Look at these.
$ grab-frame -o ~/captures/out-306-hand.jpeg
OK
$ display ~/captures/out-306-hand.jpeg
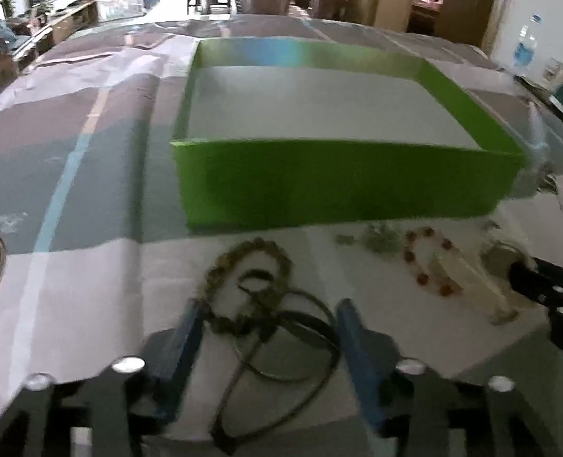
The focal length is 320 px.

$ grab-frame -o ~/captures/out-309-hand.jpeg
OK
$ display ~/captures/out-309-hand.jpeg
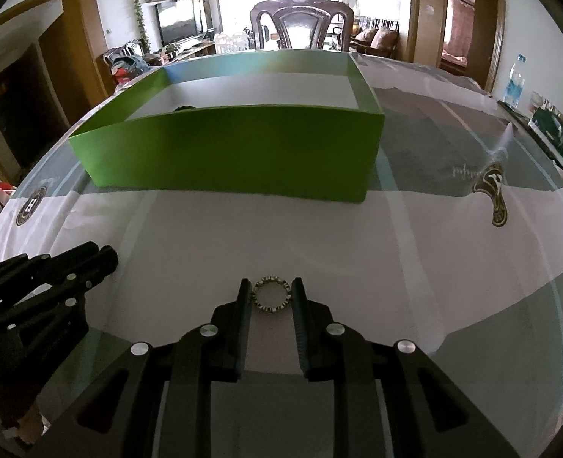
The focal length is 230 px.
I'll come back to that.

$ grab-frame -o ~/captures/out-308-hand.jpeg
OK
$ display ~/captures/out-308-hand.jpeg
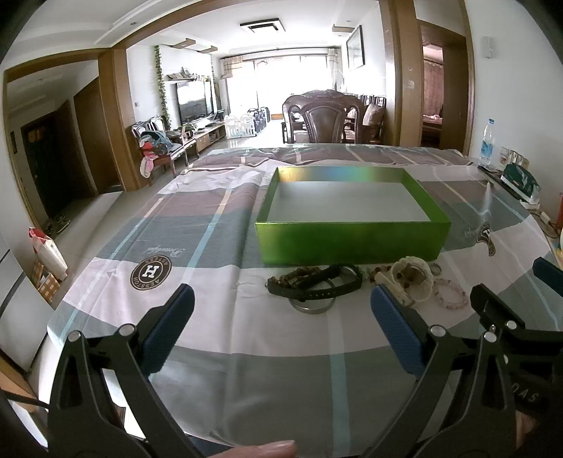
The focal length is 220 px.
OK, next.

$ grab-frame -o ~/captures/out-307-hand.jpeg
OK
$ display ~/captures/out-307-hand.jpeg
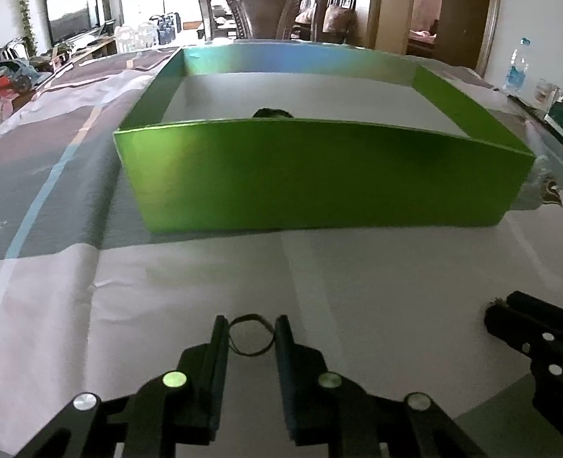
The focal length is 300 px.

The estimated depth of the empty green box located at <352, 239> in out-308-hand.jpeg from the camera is 10 inches.
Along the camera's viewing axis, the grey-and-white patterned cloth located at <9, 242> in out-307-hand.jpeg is 6 inches out.
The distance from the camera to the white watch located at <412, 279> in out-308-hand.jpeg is 10 inches.
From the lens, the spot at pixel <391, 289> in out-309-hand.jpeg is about 5 inches away.
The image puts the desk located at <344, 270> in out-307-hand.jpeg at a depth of 7 inches.
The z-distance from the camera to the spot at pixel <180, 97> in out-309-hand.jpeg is 12 inches.
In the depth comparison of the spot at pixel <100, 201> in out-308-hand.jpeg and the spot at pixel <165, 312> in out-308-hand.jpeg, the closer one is the spot at pixel <165, 312> in out-308-hand.jpeg.
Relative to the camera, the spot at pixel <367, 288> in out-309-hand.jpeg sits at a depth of 5 inches.
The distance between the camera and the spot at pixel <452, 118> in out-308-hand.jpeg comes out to 87 inches.
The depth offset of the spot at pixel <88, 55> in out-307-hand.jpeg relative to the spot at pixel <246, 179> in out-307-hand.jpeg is 107 inches.
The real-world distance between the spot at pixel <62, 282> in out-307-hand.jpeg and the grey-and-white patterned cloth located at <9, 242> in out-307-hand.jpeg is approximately 3 inches.
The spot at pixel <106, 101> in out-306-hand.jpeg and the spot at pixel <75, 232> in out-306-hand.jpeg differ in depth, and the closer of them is the spot at pixel <75, 232> in out-306-hand.jpeg.
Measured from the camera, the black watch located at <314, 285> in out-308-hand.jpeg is 10 inches away.
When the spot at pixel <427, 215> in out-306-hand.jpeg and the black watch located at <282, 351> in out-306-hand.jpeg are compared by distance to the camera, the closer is the black watch located at <282, 351> in out-306-hand.jpeg.
